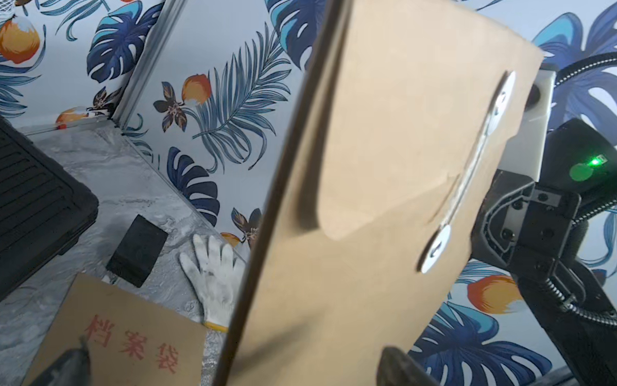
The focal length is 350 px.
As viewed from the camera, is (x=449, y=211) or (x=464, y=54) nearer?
(x=464, y=54)

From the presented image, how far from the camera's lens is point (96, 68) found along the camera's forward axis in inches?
26.35

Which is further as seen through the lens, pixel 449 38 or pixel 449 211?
pixel 449 211

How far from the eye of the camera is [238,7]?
0.71 m

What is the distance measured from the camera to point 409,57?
8.0cm

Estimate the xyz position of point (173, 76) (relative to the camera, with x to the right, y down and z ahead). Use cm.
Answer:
(-33.4, -27.1, 79.0)

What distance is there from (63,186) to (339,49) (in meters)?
0.58

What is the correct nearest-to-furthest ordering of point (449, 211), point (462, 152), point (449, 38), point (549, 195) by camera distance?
point (449, 38) < point (462, 152) < point (449, 211) < point (549, 195)

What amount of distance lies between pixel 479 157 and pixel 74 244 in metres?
0.57

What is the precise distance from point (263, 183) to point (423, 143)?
2.336ft

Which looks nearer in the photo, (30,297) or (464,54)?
(464,54)

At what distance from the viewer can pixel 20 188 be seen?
430mm

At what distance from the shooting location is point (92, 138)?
0.71m

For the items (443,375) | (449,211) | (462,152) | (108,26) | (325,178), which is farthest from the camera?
(443,375)

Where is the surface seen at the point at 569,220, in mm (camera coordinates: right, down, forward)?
(182, 17, 298)

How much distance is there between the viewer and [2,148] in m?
0.45

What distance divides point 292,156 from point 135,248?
0.59m

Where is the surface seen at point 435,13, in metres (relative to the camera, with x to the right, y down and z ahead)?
(0.027, -0.038, 0.083)

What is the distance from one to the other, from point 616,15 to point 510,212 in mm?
464

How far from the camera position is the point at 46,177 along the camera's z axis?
0.47m

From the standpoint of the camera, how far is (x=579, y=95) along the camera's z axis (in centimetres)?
62.1

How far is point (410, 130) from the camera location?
9.6 cm

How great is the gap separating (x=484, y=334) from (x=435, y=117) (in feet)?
2.56
